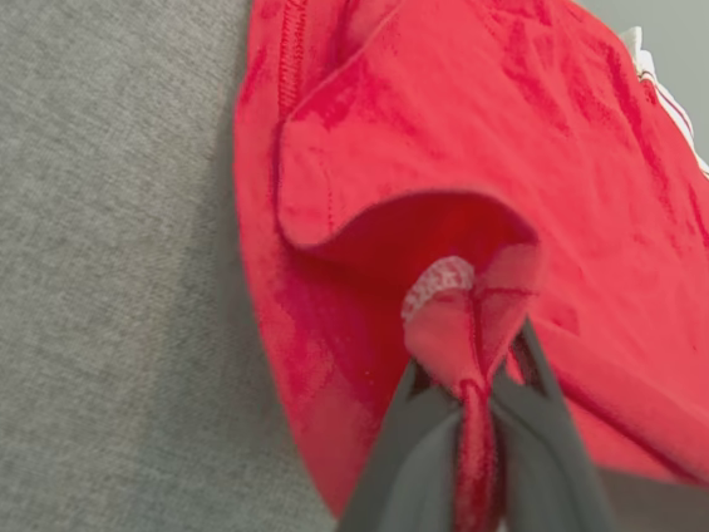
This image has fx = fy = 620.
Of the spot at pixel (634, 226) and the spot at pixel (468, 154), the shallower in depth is the spot at pixel (468, 154).
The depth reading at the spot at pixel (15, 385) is 122 mm.
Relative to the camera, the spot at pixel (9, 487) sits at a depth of 118 mm.
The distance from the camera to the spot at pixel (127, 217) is 140 mm.
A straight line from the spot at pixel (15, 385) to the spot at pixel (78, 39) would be 75 mm long.
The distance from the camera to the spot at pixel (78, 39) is 144 mm.
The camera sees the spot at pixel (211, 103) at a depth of 160 mm.
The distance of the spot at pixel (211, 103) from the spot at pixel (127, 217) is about 38 mm.
